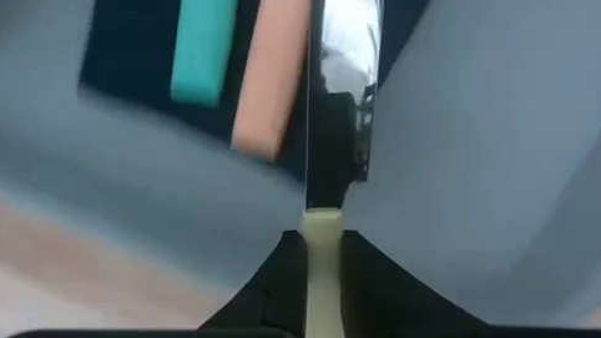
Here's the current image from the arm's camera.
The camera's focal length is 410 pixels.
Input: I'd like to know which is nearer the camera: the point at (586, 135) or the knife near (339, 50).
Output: The knife near (339, 50)
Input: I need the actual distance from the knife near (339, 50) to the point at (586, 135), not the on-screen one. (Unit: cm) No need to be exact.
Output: Approx. 10 centimeters
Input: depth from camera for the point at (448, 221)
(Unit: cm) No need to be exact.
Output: Approx. 16 centimeters
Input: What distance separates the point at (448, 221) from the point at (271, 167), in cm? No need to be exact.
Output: Approx. 7 centimeters
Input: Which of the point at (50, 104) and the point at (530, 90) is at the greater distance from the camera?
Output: The point at (50, 104)
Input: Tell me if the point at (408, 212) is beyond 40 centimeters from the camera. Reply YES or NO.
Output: NO
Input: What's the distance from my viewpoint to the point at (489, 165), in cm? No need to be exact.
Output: Approx. 15 centimeters
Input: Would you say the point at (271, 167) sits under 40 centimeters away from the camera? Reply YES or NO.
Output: YES
